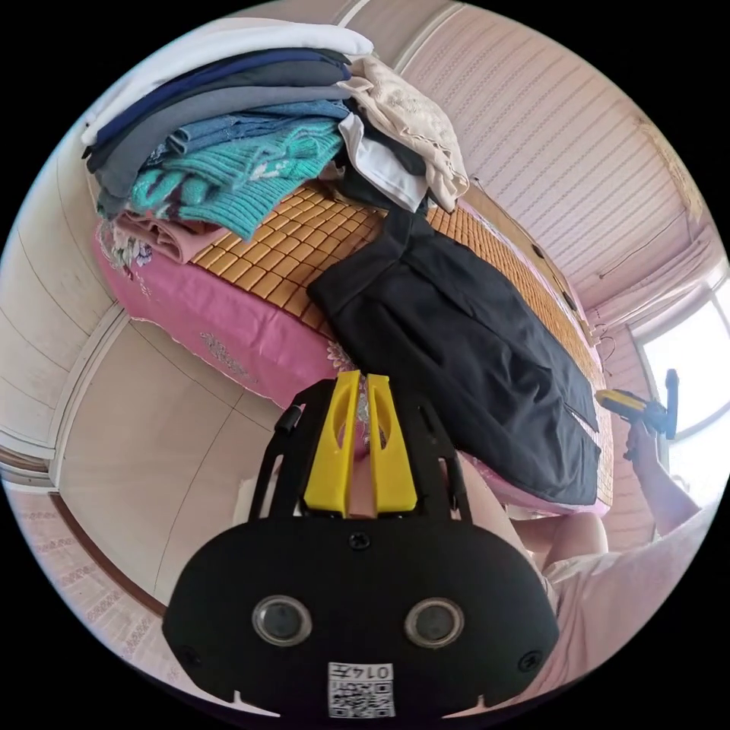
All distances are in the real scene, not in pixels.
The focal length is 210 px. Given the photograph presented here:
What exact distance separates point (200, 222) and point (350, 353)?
10.21 inches

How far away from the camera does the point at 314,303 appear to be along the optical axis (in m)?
0.260

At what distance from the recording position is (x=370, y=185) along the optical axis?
34.8cm

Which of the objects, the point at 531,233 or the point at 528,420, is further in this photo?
the point at 531,233

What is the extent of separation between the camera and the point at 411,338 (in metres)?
0.277

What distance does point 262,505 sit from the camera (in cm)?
5.8

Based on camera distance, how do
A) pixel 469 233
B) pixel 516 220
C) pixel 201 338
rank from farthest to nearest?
pixel 516 220 > pixel 469 233 > pixel 201 338

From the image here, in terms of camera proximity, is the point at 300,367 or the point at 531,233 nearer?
the point at 300,367

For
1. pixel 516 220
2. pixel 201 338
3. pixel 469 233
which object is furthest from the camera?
pixel 516 220

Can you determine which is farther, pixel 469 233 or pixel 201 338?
pixel 469 233

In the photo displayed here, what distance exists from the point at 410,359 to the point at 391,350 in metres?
0.025

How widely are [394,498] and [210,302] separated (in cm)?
31.9

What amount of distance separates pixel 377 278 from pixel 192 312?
0.280 m

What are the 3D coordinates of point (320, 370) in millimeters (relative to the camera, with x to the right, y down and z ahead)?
(-59, -3, 271)

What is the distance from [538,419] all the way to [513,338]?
186 millimetres

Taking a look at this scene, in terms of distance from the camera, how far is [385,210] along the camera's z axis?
1.401ft

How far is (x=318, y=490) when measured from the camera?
0.063 metres

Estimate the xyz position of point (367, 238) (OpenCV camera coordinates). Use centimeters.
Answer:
(0.1, -25.7, 36.4)

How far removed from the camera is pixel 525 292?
0.653 m

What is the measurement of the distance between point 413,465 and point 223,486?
82.5 cm

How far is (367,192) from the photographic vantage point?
1.204 ft

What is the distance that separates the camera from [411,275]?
325 mm

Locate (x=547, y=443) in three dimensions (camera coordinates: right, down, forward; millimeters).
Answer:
(410, 161, 370)
